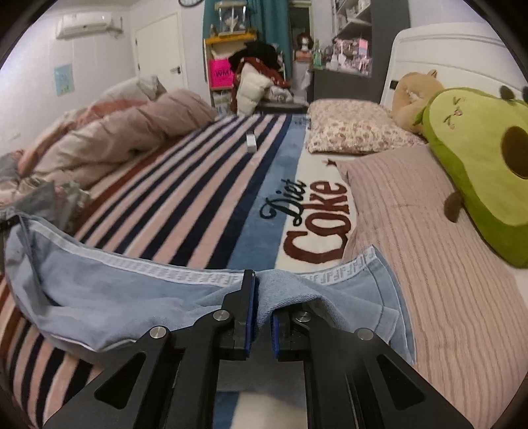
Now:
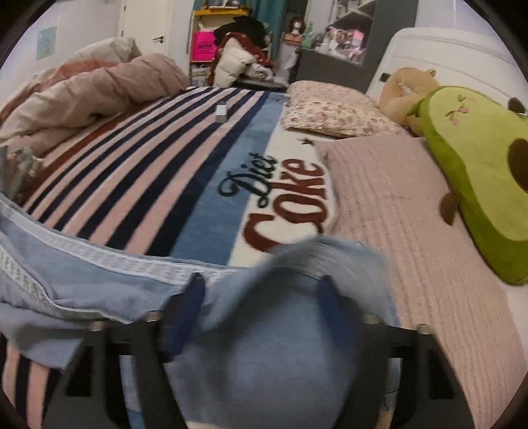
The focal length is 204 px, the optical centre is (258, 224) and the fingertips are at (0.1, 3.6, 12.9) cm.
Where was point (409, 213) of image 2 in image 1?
[414, 217]
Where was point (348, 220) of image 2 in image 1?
[365, 229]
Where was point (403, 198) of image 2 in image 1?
[409, 205]
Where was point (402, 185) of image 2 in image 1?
[409, 193]
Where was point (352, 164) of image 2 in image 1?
[367, 181]
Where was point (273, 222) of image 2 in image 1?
[307, 237]
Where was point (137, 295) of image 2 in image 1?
[203, 300]
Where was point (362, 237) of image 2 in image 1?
[375, 241]
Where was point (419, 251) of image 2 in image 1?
[422, 247]
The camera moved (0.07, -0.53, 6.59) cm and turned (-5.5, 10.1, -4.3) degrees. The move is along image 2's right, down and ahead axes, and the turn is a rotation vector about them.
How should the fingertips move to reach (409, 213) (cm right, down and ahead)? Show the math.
Match in image 1: (414, 217)
Lens distortion: too large to triangulate
Depth by eye ≈ 18.7 cm
Right of the camera ≈ 17.3 cm
Down from the camera ≈ -1.3 cm
From the fingertips = (right, down, depth) − fingertips = (17.3, -1.3, 18.7) − (0.1, 3.6, 12.9) = (17.2, -4.9, 5.8) cm
Is that point where the fingertips would close? no
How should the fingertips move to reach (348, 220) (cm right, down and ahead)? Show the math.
Match in image 1: (365, 229)
Lens distortion: too large to triangulate
Depth by eye ≈ 21.5 cm
Right of the camera ≈ 10.3 cm
Down from the camera ≈ -0.5 cm
From the fingertips = (right, down, depth) − fingertips = (10.3, -0.5, 21.5) − (0.1, 3.6, 12.9) = (10.2, -4.1, 8.6) cm
Is that point where the fingertips would close? no
